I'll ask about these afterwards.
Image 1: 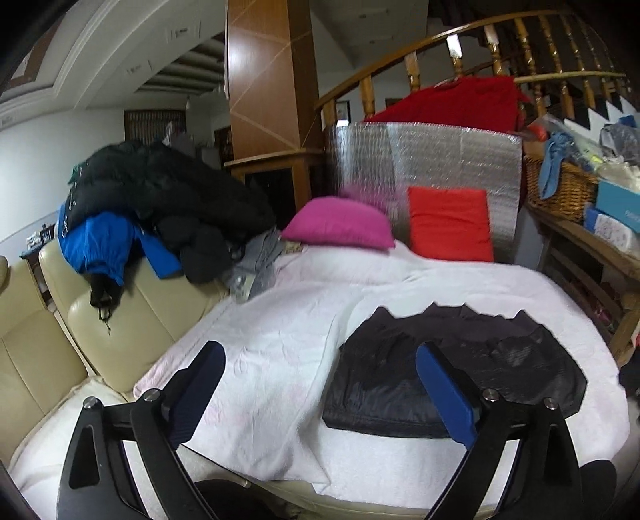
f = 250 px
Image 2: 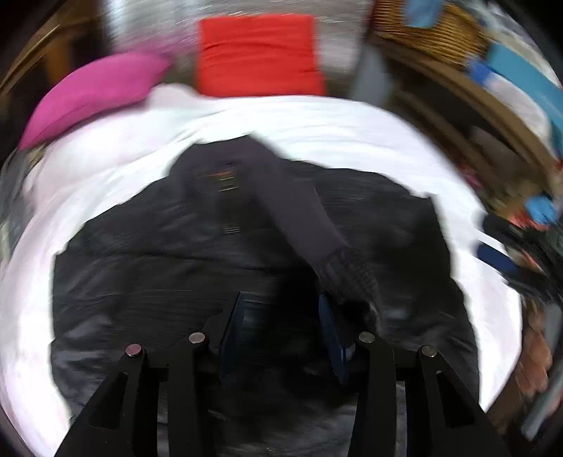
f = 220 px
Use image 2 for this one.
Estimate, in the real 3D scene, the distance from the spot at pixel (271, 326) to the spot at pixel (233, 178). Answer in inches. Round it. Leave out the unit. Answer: 7
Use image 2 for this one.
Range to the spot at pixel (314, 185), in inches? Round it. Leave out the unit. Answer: 11
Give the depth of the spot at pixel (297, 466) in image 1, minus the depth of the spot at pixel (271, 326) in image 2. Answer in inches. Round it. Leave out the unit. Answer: 5
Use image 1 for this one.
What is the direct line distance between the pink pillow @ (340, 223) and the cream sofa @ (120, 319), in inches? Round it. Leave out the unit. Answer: 29
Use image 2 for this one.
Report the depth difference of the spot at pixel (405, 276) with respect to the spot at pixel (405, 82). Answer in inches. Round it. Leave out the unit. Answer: -18
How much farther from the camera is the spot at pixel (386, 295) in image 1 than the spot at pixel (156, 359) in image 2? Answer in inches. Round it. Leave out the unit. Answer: 25
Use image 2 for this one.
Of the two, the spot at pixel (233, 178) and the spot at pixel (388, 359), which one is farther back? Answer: spot at pixel (233, 178)
